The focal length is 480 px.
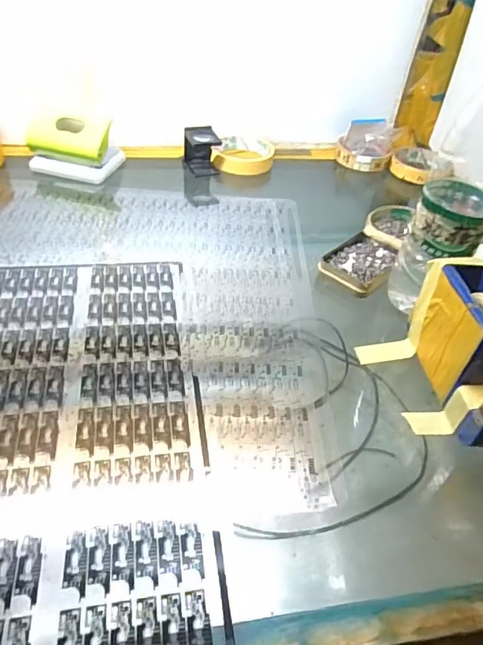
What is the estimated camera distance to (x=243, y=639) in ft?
0.809

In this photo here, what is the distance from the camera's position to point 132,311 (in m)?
0.427

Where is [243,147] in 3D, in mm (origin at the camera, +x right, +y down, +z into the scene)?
(3, -262, 714)

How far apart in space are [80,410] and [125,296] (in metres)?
0.133

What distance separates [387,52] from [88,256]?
54.2cm

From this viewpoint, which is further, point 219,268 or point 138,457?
point 219,268

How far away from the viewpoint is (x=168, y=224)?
543 mm

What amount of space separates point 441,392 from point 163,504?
0.227 m

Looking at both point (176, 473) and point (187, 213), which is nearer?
point (176, 473)

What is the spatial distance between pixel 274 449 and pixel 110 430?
0.375 feet

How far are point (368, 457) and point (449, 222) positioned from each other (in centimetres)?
27.6

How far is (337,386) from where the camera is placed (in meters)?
0.608

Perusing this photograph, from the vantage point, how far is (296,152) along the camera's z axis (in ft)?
2.413

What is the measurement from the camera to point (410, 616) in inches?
10.58

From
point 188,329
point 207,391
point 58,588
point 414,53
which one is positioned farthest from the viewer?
point 414,53

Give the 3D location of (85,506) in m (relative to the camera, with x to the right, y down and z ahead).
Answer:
(-0.095, 0.111, 0.290)

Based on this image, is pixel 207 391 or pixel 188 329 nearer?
pixel 207 391

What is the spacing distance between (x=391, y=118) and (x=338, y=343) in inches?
15.28

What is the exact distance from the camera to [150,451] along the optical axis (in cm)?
32.2

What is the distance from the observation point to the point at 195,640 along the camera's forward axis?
9.61 inches

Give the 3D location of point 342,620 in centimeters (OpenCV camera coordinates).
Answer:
(5.5, 16.4, 26.3)

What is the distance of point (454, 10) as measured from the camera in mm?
659

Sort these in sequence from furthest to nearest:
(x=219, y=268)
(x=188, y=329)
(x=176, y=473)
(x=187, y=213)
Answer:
(x=187, y=213) → (x=219, y=268) → (x=188, y=329) → (x=176, y=473)
